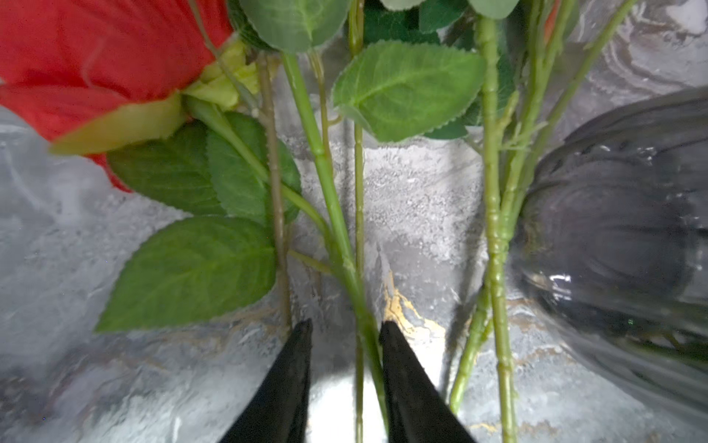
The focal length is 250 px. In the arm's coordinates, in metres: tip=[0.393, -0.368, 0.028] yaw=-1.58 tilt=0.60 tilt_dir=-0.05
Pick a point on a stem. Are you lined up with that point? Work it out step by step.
Stem: pixel (367, 328)
Spot straight below the gripper: (345, 337)
Gap right in the image ≈ 0.008 m
Gap up in the image ≈ 0.007 m
Image right, in the arm's axes = (cos(yaw), sin(yaw)) = (cos(-1.58), sin(-1.58)) = (-0.009, -1.000)
Image up, in the arm's axes = (-sin(yaw), cos(yaw)) = (1.000, -0.009)
Move = gap right × image right + gap up × image up = 0.008 × (-0.009, -1.000) + 0.007 × (1.000, -0.009) = (0.007, -0.008) m
Goal = tip + move = (0.393, -0.368) + (0.007, -0.008) = (0.400, -0.376) m
Length of the move = √(0.007² + (-0.008)²) = 0.011 m
Lined up (within 0.02 m)? 0.011 < 0.02, so yes
